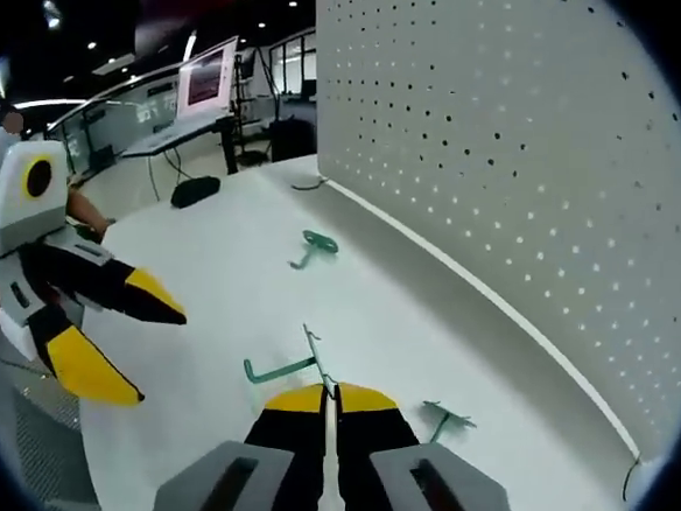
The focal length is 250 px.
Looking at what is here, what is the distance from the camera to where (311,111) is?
2151 mm

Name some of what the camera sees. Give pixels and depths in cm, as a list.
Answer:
- lit monitor [204,79]: 51.9 cm

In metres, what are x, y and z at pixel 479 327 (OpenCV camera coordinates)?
(0.130, 0.065, 0.196)

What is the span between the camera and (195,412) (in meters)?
0.129

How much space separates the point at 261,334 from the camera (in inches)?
7.41

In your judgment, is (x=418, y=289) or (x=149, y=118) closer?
(x=418, y=289)

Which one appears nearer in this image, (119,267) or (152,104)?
(119,267)

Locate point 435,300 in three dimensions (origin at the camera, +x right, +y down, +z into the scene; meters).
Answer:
(0.092, 0.042, 0.222)

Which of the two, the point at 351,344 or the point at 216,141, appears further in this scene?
the point at 216,141

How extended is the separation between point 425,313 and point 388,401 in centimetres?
14.0

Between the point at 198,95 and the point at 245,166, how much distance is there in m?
2.408

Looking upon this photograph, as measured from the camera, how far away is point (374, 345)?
7.25 inches

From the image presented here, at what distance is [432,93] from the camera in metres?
0.192

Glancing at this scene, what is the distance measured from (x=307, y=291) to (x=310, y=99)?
102.94 inches

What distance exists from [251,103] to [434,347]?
15.160 feet

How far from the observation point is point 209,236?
29.5 cm

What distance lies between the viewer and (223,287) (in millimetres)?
227

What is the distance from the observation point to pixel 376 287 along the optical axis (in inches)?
9.21
